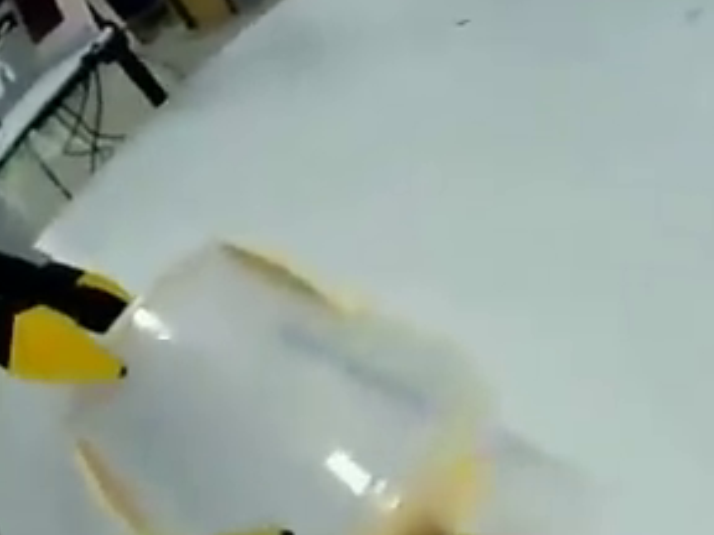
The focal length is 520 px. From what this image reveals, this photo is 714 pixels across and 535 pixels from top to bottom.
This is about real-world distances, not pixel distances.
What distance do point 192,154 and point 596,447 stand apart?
0.486 metres

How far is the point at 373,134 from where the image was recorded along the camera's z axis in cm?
37.8

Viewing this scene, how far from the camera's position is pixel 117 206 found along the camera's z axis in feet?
1.807

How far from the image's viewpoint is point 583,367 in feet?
0.627

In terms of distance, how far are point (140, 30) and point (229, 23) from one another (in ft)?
3.738

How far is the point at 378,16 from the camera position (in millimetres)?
564

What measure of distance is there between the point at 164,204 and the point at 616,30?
0.423 metres

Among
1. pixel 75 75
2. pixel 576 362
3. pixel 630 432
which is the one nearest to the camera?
pixel 630 432

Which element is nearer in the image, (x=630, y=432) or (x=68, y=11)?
(x=630, y=432)

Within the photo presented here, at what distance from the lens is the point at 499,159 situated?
29.6 cm

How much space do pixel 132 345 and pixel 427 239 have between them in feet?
0.522

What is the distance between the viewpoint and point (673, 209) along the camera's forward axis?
0.217 meters

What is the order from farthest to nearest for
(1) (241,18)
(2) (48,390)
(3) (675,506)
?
(1) (241,18), (2) (48,390), (3) (675,506)

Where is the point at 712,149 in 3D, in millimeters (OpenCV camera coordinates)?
(186, -66, 226)

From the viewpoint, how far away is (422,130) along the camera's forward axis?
353 mm

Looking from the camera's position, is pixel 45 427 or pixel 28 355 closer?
pixel 28 355

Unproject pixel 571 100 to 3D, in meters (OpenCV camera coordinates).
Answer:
(0.135, -0.108, 0.303)

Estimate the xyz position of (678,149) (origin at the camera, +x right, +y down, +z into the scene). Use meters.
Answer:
(0.170, -0.066, 0.237)

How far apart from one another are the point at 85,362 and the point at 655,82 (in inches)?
13.61

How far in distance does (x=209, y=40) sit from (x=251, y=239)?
14.335ft

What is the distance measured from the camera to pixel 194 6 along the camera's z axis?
423.2 centimetres

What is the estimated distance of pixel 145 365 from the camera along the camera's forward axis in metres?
0.194

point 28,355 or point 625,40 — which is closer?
point 28,355
